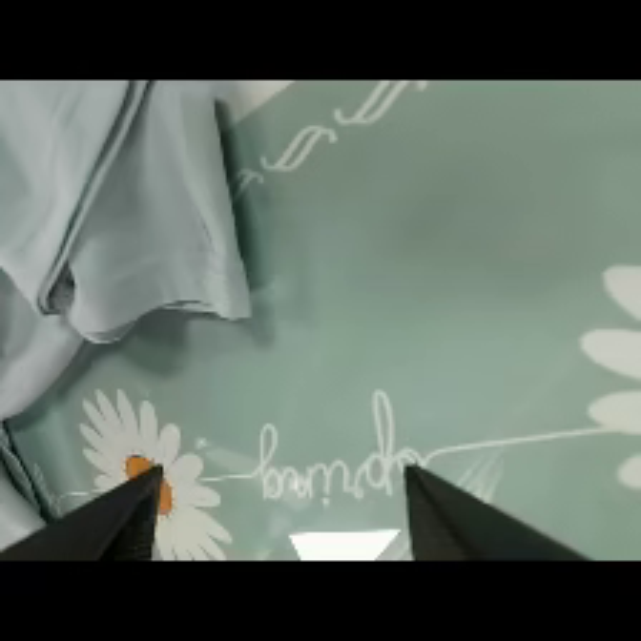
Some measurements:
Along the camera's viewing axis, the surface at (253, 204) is 10.9 inches out.
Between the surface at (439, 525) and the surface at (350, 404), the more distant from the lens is the surface at (350, 404).
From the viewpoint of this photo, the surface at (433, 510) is 6.7 inches away.
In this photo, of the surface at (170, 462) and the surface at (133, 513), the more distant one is the surface at (170, 462).
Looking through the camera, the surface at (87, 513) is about 6.1 inches away.
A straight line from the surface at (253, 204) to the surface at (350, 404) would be 3.8 inches long.
